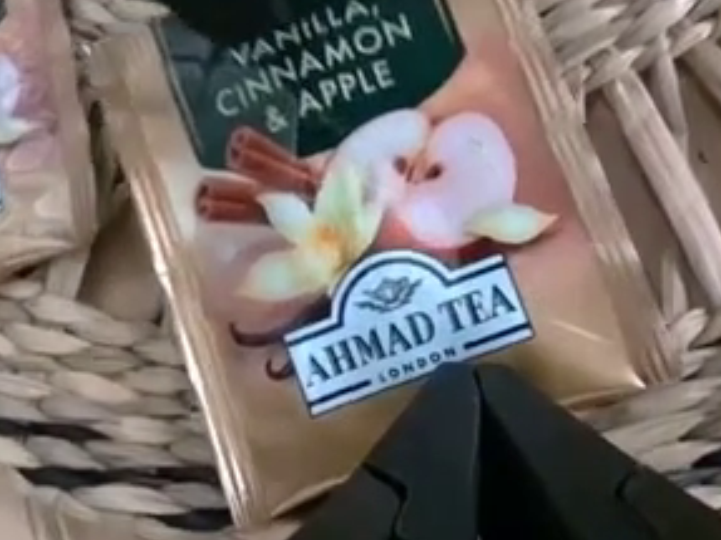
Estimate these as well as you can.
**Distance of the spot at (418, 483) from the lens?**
7.1 cm

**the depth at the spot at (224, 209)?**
12.2 cm

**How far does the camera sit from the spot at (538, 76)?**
11.5 cm

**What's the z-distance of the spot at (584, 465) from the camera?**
7.4 cm

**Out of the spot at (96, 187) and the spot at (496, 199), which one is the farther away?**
The spot at (96, 187)

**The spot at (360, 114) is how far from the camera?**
11.9 cm

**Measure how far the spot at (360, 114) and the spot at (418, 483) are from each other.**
6.3 cm

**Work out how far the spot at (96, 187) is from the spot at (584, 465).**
9.9 cm

